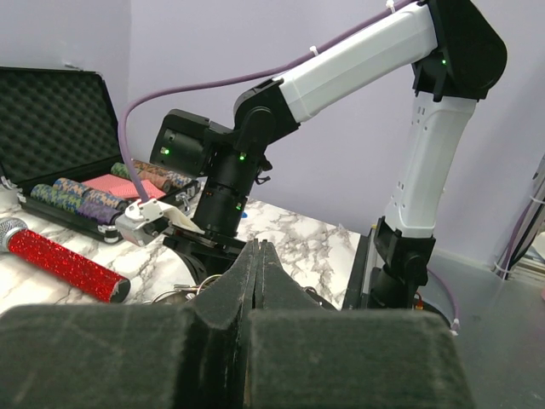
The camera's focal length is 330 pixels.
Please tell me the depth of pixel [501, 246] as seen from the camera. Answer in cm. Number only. 74.1
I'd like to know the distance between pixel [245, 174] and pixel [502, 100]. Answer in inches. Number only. 22.6
